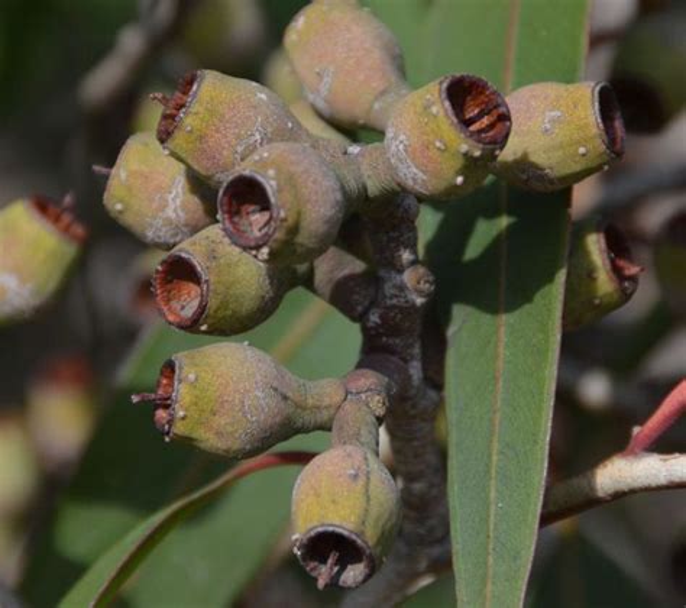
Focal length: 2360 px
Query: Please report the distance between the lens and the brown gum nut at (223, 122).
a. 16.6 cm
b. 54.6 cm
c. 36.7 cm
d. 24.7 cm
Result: d
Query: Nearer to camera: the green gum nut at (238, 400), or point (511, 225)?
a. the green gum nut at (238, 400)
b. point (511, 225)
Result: a
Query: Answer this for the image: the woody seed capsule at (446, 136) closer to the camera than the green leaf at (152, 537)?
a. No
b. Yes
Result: b
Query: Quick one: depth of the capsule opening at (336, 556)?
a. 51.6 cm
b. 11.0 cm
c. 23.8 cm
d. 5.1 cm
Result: c
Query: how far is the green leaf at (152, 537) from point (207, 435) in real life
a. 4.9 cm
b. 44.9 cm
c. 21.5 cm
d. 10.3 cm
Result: a
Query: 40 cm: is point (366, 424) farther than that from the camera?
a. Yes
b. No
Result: b
